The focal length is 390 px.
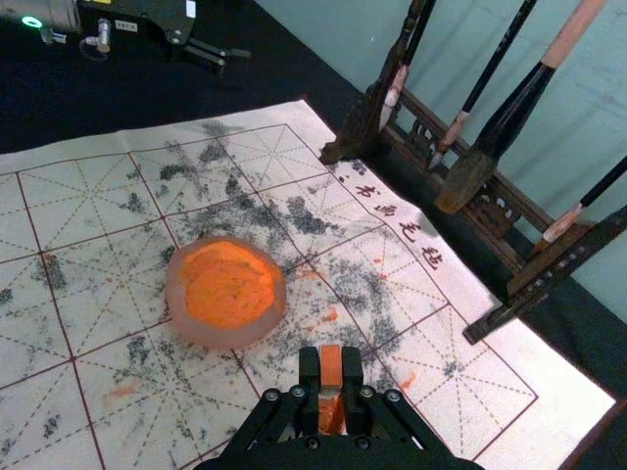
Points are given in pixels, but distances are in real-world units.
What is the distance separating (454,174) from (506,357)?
0.165 meters

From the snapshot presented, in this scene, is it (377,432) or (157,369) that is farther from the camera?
(157,369)

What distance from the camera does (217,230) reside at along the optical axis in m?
0.360

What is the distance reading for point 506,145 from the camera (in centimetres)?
30.0

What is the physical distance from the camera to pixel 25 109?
40.9cm

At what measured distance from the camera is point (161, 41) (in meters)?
0.347

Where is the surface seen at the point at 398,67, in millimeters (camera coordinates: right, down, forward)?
(86, -165, 377)

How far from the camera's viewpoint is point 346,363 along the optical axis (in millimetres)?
156

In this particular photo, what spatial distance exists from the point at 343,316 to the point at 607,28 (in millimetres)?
345

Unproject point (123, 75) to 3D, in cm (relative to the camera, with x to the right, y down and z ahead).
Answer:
(-23.9, -20.3, 48.8)

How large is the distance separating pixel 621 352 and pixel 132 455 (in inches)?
16.56

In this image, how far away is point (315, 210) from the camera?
0.407 metres

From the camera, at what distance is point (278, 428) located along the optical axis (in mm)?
127

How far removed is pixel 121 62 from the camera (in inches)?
19.96

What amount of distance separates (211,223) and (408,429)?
0.911 ft

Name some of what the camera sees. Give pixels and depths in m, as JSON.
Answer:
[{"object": "block", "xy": [332, 365], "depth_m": 0.158}]

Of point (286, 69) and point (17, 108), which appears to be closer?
point (17, 108)

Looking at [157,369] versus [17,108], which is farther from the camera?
[17,108]
